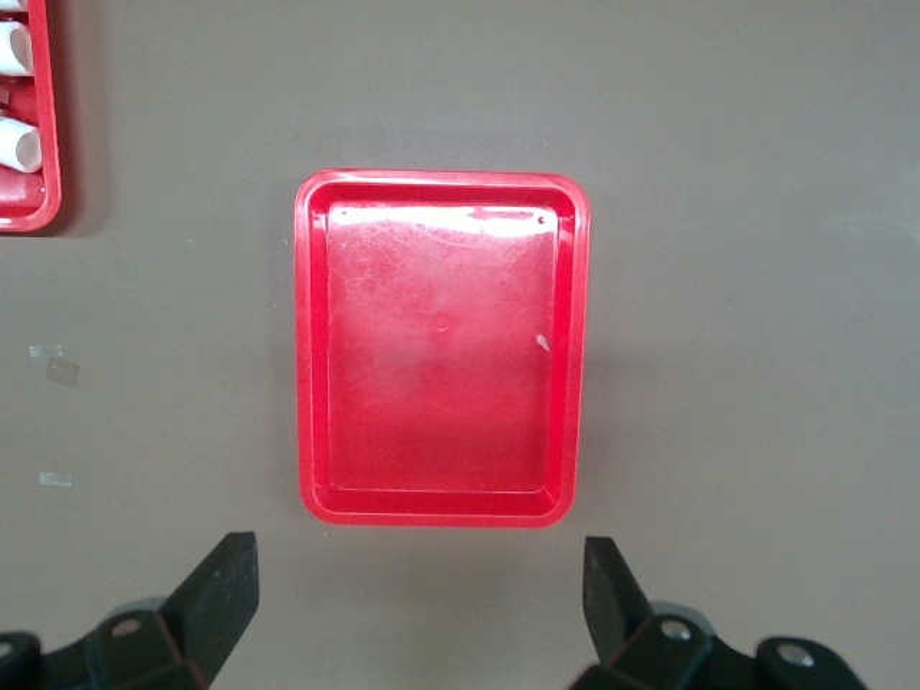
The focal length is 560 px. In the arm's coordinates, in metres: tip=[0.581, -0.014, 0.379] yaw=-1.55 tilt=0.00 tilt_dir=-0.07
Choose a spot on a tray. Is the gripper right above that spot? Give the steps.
Tray: at (442, 347)
Going straight down, the gripper lands at: (448, 364)
Gap right in the image ≈ -0.007 m
Gap up in the image ≈ 0.017 m
Image right, in the arm's axes = (cos(yaw), sin(yaw)) = (cos(-1.55), sin(-1.55)) = (0.021, -1.000)
Image up, in the arm's axes = (-sin(yaw), cos(yaw)) = (1.000, 0.021)
Move = gap right × image right + gap up × image up = -0.007 × (0.021, -1.000) + 0.017 × (1.000, 0.021) = (0.017, 0.007) m
New position = tip + move = (0.581, -0.014) + (0.017, 0.007) = (0.598, -0.007) m
Length of the move = √(0.017² + 0.007²) = 0.018 m
Lined up (within 0.02 m)? 0.018 < 0.02, so yes
